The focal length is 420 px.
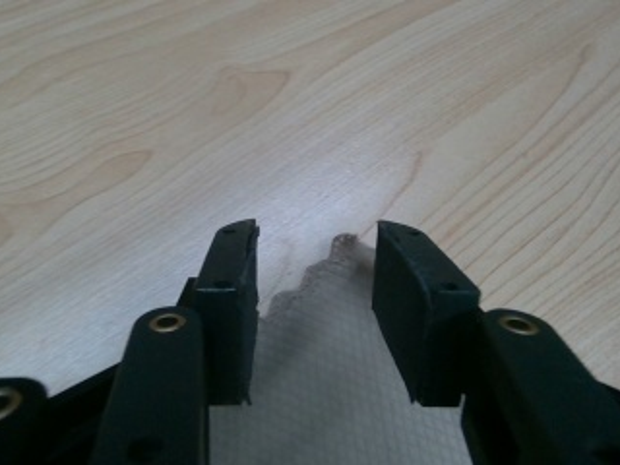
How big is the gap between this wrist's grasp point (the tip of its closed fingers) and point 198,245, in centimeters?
4.5

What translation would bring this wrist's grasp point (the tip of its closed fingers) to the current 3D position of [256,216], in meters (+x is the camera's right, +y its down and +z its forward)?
(-0.019, -0.013, 0.033)

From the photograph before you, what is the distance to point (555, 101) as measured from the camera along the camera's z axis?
191 mm

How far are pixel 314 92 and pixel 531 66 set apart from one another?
0.103 m

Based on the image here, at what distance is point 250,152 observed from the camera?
0.158 meters

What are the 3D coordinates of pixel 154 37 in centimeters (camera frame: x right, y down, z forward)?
(-6.7, -8.4, 17.6)

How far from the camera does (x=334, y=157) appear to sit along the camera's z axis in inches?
6.36

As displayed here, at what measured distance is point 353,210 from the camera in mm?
153

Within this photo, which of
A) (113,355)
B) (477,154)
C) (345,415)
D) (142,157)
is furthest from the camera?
(477,154)

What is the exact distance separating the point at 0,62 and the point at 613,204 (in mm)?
248

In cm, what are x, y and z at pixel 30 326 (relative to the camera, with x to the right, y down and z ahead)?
(-8.5, 2.8, 12.0)

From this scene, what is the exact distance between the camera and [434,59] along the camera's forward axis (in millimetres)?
193

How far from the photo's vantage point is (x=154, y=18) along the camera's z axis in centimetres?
18.1

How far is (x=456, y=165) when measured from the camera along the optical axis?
168 mm

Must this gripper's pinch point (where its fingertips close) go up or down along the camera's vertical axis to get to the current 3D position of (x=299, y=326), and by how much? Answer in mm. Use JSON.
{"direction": "down", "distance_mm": 18}

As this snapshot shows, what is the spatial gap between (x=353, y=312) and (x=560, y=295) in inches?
3.21

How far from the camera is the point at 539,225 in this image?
6.37 inches

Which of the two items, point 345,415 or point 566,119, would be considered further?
point 566,119

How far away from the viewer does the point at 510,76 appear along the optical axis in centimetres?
19.4

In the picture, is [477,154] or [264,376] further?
[477,154]

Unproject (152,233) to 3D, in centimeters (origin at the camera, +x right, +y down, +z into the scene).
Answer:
(-5.3, 0.0, 13.8)

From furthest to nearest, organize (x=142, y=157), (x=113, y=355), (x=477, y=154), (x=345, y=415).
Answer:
(x=477, y=154), (x=142, y=157), (x=113, y=355), (x=345, y=415)

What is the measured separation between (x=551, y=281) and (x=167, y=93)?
0.158 meters

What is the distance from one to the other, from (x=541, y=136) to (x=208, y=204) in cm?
13.9

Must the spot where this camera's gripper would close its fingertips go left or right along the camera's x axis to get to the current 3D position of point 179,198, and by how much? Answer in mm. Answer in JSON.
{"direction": "left", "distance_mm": 46}

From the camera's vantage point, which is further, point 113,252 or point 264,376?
point 113,252

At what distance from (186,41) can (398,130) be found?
0.320 feet
